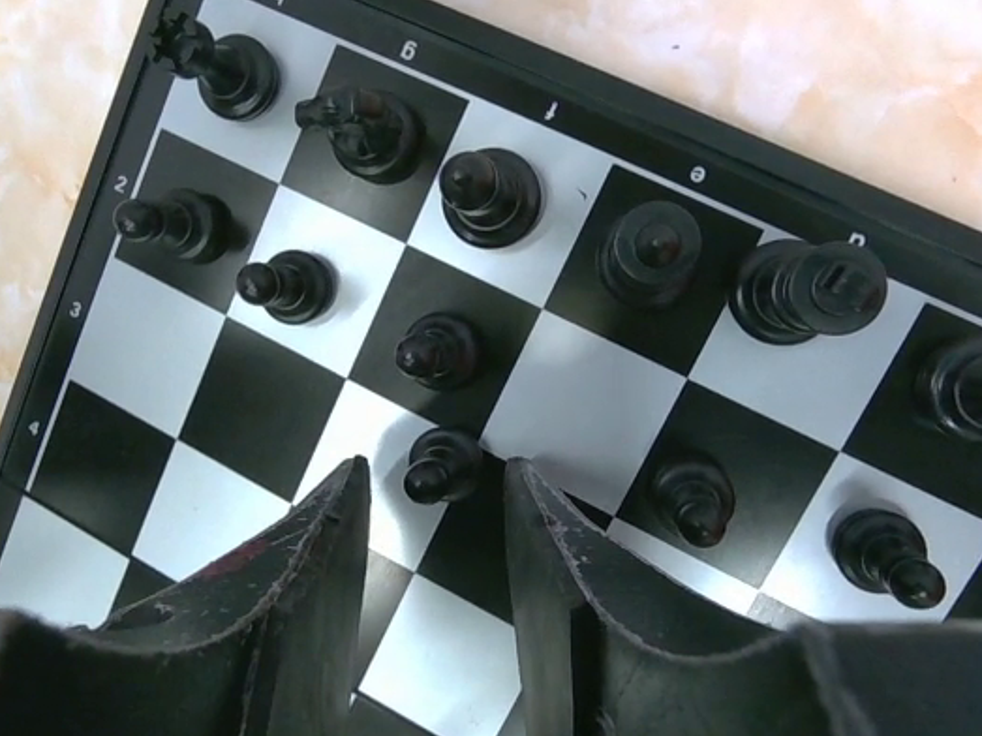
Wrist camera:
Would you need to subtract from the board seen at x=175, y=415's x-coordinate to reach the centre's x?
no

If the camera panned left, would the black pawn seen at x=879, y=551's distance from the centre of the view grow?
yes

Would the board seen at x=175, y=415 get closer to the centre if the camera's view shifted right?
no

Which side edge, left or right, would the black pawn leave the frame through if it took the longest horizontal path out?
left

